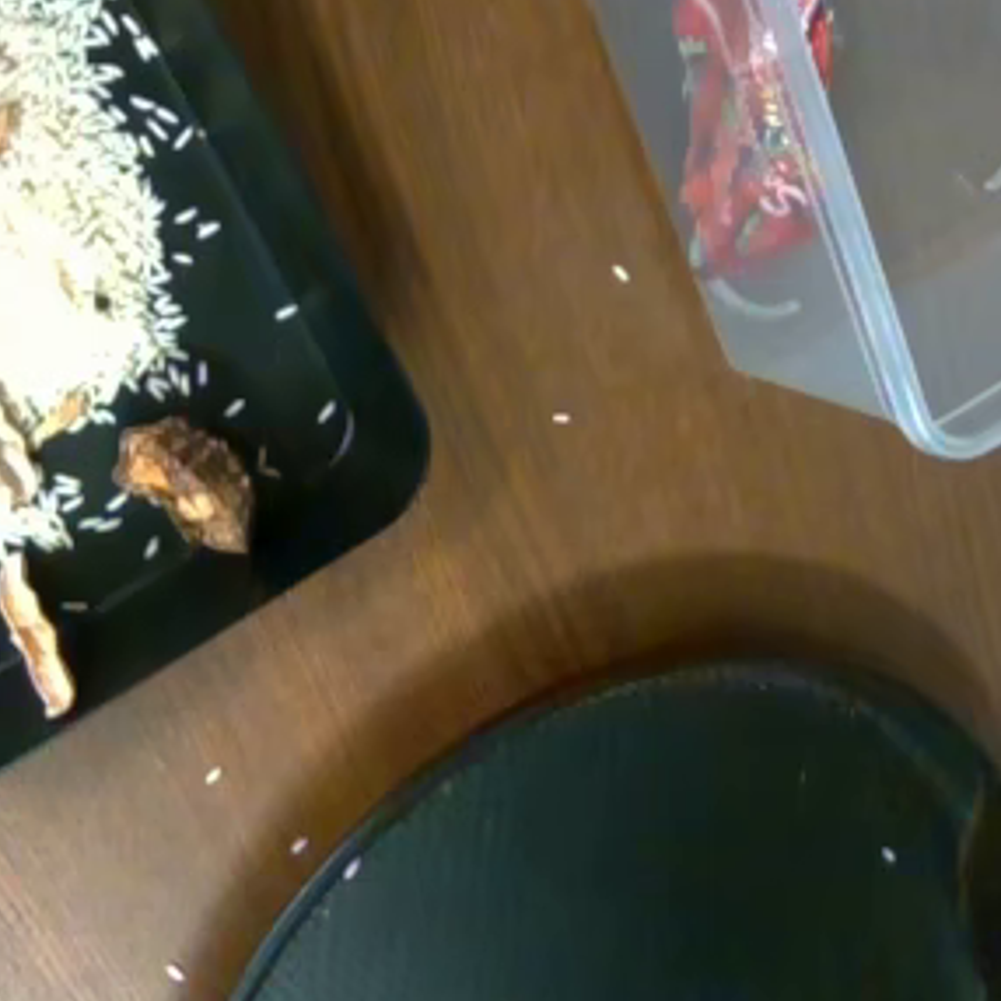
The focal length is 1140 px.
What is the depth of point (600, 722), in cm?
38.3
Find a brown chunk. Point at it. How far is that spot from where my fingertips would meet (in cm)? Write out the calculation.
Where the fingertips would meet: pixel (405, 845), depth: about 9.5 cm
Brown chunk: pixel (183, 474), depth: about 30.6 cm
Forward = object depth - fingertip depth = 30.6 - 9.5 = 21.1 cm
Right of the fingertips: about -6.2 cm
Down from the fingertips: about -2.5 cm
Distance = sqrt(forward^2 + right^2 + down^2) = sqrt(21.1^2 + (-6.2)^2 + (-2.5)^2) = 22.1 cm
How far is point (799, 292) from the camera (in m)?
0.309
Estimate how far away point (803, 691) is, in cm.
41.0
